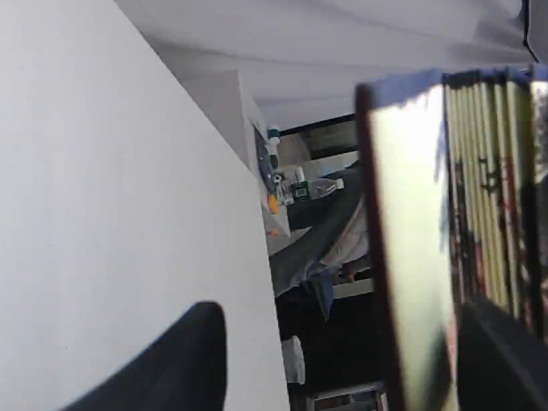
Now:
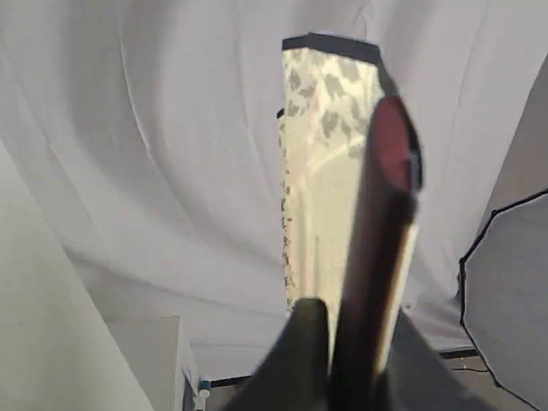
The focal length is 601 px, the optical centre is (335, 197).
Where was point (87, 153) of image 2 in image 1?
out of view
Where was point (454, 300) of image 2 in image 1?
[517, 20]
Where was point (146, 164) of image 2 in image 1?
out of view
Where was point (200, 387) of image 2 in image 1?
[270, 135]
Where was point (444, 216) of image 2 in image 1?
out of view
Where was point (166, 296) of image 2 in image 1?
[220, 51]
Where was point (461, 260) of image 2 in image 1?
out of view
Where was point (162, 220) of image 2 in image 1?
out of view
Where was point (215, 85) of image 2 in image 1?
out of view
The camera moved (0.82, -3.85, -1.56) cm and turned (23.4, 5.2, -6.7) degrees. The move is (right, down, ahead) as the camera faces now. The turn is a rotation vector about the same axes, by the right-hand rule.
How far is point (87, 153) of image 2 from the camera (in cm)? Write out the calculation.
In image 1: out of view, so can't triangulate
Depth by eye: about 138.9 cm
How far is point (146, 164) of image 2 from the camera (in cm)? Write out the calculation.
In image 1: out of view, so can't triangulate
Depth by eye: about 144.5 cm
